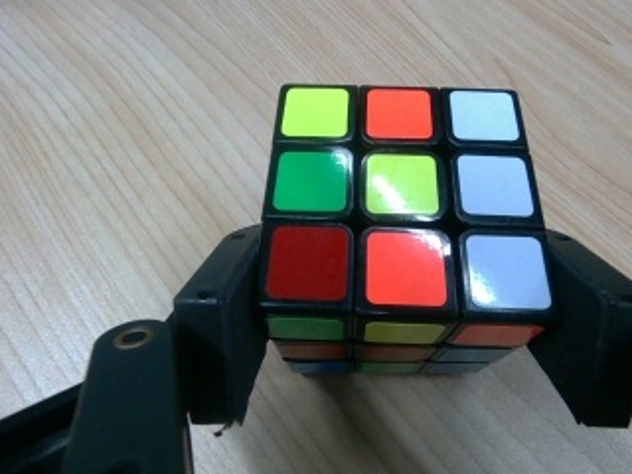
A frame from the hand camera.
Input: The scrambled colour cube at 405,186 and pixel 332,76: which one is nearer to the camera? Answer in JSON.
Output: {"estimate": "scrambled colour cube at 405,186"}
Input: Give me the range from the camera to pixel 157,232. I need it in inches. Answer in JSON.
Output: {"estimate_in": 5.9}
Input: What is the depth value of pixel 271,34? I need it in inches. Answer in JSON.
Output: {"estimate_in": 7.7}
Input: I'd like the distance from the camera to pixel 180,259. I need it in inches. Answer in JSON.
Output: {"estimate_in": 5.8}
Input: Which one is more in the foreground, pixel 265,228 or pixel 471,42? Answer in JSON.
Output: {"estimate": "pixel 265,228"}
